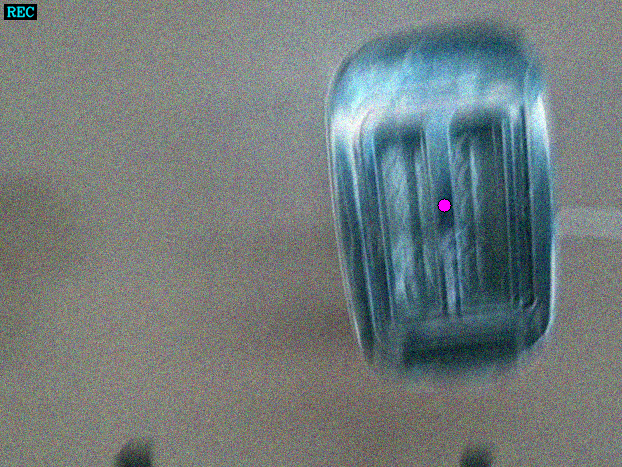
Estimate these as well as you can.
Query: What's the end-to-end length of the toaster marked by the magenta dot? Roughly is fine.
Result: around 25 cm
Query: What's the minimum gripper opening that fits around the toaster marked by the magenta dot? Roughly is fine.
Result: around 15 cm
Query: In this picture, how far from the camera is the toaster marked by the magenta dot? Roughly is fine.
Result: around 37 cm
